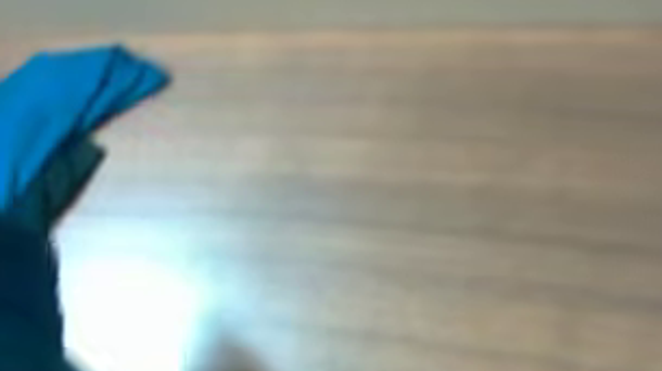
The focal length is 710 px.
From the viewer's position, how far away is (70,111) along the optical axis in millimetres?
769

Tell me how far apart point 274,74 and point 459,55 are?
192mm

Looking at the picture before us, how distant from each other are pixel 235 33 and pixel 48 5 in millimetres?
233

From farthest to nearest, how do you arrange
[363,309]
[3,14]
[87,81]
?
[3,14] > [87,81] > [363,309]

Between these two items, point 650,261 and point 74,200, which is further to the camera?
point 74,200

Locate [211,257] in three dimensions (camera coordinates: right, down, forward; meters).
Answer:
(-0.111, 0.067, 0.652)

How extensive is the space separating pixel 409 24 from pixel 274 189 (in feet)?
0.732

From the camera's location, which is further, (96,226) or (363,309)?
(96,226)

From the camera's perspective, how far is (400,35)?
0.737 meters

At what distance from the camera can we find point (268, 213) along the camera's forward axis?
66.3cm

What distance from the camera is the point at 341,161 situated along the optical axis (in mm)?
671

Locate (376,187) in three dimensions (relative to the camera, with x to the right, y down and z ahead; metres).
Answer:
(0.041, 0.003, 0.646)

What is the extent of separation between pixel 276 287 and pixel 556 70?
1.067 ft

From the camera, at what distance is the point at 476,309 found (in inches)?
22.03

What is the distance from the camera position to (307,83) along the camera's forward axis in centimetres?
73.6

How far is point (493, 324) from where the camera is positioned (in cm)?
54.9

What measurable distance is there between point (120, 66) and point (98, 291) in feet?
0.875

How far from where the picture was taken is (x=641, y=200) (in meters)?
0.573

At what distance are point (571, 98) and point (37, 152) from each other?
1.765ft

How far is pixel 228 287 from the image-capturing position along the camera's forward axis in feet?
2.064

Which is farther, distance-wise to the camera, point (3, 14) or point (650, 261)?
point (3, 14)

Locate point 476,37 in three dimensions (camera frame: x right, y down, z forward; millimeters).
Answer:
(142, -143, 710)

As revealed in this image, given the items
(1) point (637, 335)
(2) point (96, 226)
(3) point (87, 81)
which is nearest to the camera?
(1) point (637, 335)
